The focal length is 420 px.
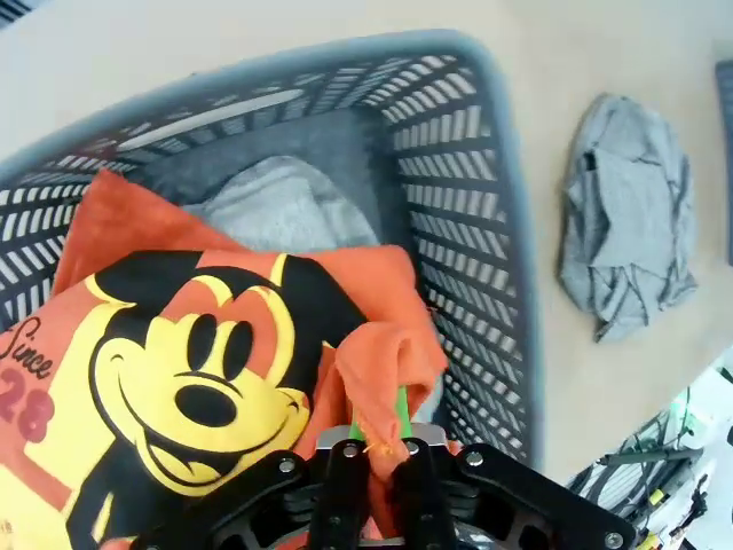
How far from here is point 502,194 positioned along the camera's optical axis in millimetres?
162

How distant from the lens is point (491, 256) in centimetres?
18.8

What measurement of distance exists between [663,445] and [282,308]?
3.238ft

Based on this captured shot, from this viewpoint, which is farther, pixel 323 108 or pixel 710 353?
pixel 710 353

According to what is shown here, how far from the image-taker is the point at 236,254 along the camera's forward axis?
15.7cm

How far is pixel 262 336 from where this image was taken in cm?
13.9

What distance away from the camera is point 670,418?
70.2 centimetres

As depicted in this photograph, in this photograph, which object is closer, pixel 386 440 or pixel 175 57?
pixel 386 440

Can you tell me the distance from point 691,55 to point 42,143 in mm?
563

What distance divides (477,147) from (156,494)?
0.175 m

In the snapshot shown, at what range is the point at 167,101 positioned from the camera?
0.118 meters

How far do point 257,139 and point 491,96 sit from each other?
14.8 centimetres

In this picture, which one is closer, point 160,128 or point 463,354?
point 160,128

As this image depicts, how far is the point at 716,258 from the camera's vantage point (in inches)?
15.75

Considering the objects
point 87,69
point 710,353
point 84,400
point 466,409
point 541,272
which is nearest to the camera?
point 84,400

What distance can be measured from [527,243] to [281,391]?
0.366ft

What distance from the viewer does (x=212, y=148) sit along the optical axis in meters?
0.232

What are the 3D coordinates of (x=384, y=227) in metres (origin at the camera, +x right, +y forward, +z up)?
(0.013, 0.271, 0.032)

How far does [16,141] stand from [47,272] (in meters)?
0.121

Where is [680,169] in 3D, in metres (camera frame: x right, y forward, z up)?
(0.313, 0.317, 0.106)

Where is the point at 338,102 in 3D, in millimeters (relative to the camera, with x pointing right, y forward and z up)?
(-15, 217, 96)

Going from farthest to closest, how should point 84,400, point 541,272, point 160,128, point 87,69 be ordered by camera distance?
point 541,272
point 87,69
point 160,128
point 84,400

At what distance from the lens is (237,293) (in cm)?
14.2
